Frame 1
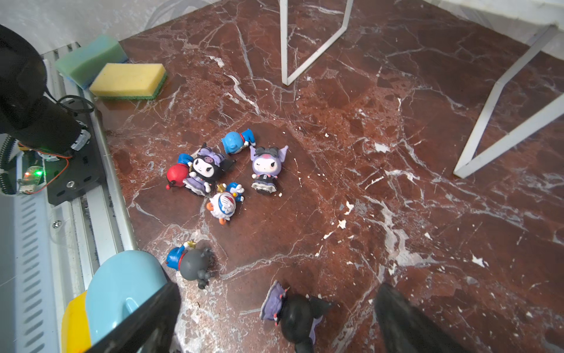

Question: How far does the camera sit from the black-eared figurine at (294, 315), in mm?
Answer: about 178 millimetres

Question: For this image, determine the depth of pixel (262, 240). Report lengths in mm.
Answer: about 238 millimetres

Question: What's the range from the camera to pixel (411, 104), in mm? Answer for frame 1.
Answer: about 318 millimetres

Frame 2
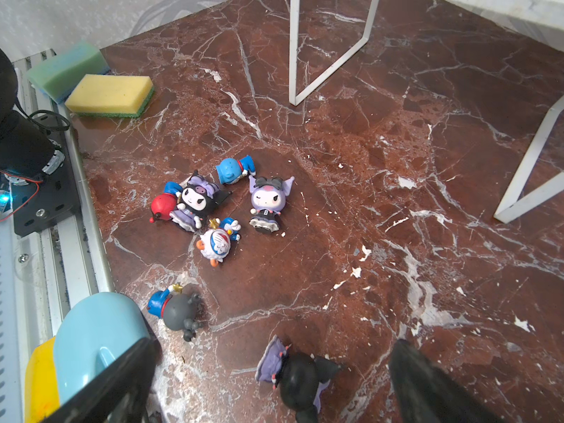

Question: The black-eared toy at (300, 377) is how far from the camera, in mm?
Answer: about 180 millimetres

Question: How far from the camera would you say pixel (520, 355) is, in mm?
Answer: about 211 millimetres

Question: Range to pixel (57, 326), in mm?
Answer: about 223 millimetres

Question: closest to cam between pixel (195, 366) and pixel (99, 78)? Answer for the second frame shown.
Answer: pixel (195, 366)

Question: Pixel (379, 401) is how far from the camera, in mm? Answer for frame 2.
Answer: about 197 millimetres

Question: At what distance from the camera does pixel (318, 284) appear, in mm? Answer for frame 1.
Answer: about 214 millimetres

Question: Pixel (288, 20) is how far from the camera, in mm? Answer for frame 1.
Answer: about 454 millimetres

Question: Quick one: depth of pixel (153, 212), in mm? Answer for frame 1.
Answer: about 264 millimetres

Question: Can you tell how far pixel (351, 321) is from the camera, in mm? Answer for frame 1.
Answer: about 198 millimetres

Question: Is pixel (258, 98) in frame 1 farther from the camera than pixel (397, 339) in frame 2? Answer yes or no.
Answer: yes

